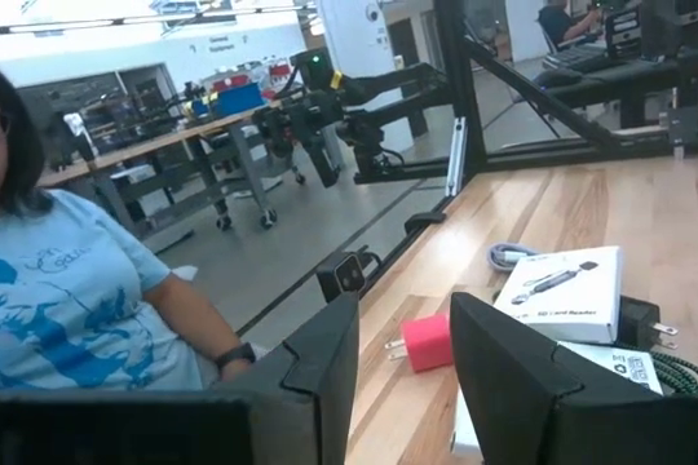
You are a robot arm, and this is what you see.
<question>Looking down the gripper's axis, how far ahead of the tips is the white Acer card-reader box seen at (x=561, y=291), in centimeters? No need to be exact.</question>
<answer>19 cm</answer>
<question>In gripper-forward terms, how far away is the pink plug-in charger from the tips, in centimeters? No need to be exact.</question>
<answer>20 cm</answer>
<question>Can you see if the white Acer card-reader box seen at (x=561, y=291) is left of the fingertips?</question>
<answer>no</answer>
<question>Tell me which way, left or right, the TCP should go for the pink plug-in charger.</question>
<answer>right</answer>
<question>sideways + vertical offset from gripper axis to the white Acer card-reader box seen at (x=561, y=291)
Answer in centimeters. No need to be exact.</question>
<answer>14 cm to the right / 10 cm down</answer>
